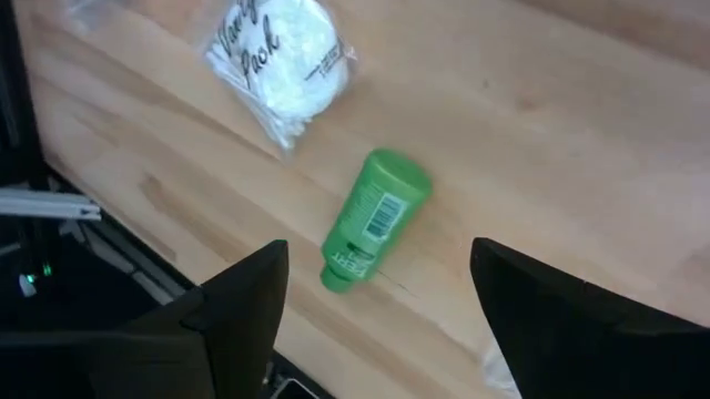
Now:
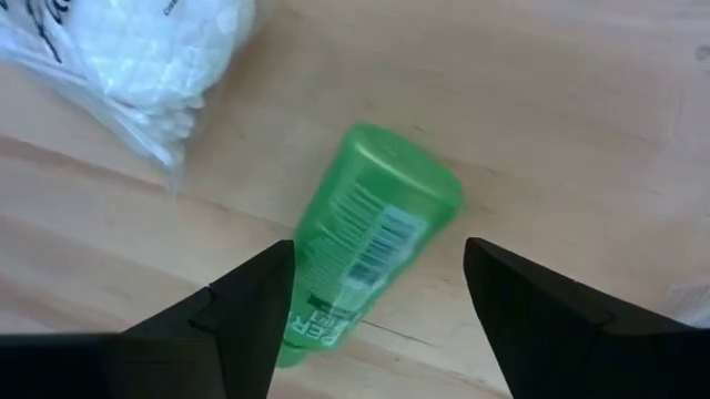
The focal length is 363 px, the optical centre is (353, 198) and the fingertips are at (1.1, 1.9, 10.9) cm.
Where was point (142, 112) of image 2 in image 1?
[281, 120]
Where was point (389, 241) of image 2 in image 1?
[387, 211]
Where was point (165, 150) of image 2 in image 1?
[285, 140]
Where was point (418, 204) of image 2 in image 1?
[403, 193]
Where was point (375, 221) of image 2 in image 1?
[379, 200]
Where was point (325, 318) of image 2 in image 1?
[356, 257]
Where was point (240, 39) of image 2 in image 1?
[338, 93]
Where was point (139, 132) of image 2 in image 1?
[275, 129]
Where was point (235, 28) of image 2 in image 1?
[335, 89]
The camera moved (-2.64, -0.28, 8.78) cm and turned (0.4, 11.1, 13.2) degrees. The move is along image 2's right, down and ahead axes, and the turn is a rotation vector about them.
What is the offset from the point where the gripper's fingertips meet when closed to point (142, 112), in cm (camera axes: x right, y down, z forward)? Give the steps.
Match in image 1: (281, 120)
Lens distortion: small
Corrected for the turn = (281, 120) rotated by (-0.4, -11.1, -13.2) degrees = (188, 146)
Parallax in x = 188 - 142 = 46 px
Pixels from centre = 188 - 353 = -165 px
Depth = (focal length * move right - pixels from centre * move ahead) / parallax = (363 * (-2.64) - (-165) * 8.78) / 46 = (-958.32 - (-1448.7)) / 46 = 490.38 / 46 = 10.7 cm
Right of the camera = (x - centre x) * depth / focal length = (142 - 353) * 10.7 / 363 = -6.2 cm
Down from the camera = (y - centre y) * depth / focal length = (112 - 198) * 10.7 / 363 = -2.5 cm
From the fingertips = (right, down, depth) - fingertips = (-6.2, -2.5, 10.7) - (1.1, 1.9, 10.9) = (-7.3, -4.4, -0.2) cm
If I closed now, would that point be between the fingertips? no
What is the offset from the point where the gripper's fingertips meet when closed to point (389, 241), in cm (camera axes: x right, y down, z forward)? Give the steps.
Match in image 1: (387, 211)
Lens distortion: small
Corrected for the turn = (387, 211) rotated by (-0.4, -11.1, -13.2) degrees = (319, 214)
Parallax in x = 319 - 389 = -70 px
Pixels from centre = 319 - 353 = -34 px
Depth = (focal length * move right - pixels from centre * move ahead) / parallax = (363 * (-2.64) - (-34) * 8.78) / (-70) = (-958.32 - (-298.52)) / (-70) = -659.8 / (-70) = 9.4 cm
Right of the camera = (x - centre x) * depth / focal length = (389 - 353) * 9.4 / 363 = 0.9 cm
Down from the camera = (y - centre y) * depth / focal length = (241 - 198) * 9.4 / 363 = 1.1 cm
From the fingertips = (right, down, depth) - fingertips = (0.9, 1.1, 9.4) - (1.1, 1.9, 10.9) = (-0.2, -0.8, -1.5) cm
If I closed now, would that point be between the fingertips? maybe
